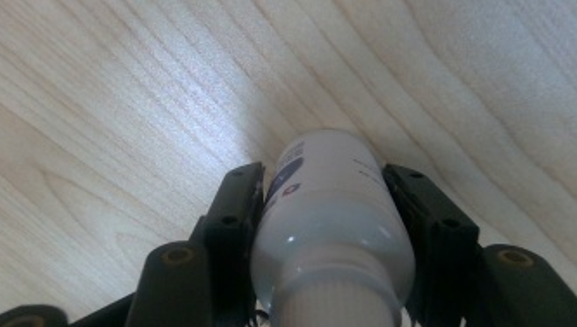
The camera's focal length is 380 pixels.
(1) Determine whether the point at (149, 153) is positioned farther from the camera than the small white bottle at (331, 222).
Solution: Yes
(2) Determine whether the point at (505, 19) is positioned farther from the camera than the point at (205, 208).
Solution: No
(3) Determine whether the point at (239, 222) is positioned farther from the camera than the point at (406, 142).
Solution: No
(4) what depth is the point at (385, 134) at
Solution: Roughly 10.9 cm
(5) Distance of the point at (262, 32) from the lens?
Solution: Roughly 10.2 cm
(6) How long would a straight line from the point at (149, 153) to the small white bottle at (331, 222) be?
Solution: Roughly 7.2 cm
(7) Please determine how far apart the point at (505, 19) and the point at (385, 134) are.
Solution: Roughly 4.1 cm
(8) how far apart the point at (239, 222) and the point at (262, 32)
Solution: Roughly 5.5 cm
